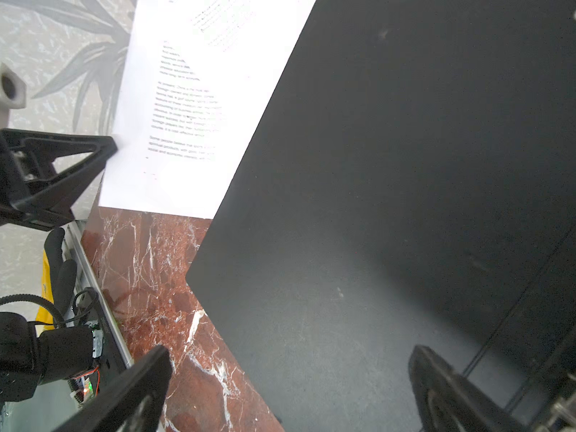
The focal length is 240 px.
Operator: how much further is the spot at pixel column 415, row 163 than the spot at pixel column 414, row 358 from the cam
Robot: 6.9 centimetres.
Operator: What distance separates the spot at pixel column 64, row 334 from the camera?
Robot: 33.2 centimetres.
Operator: Compare the depth of the spot at pixel column 161, row 412 and the spot at pixel column 536, row 54. Which is farther?
Robot: The spot at pixel column 536, row 54.
Operator: What is the depth value of the spot at pixel column 469, row 322?
Robot: 13.3 centimetres.
Operator: From the camera, how far is the spot at pixel column 474, row 32?
Robot: 15.4 centimetres.
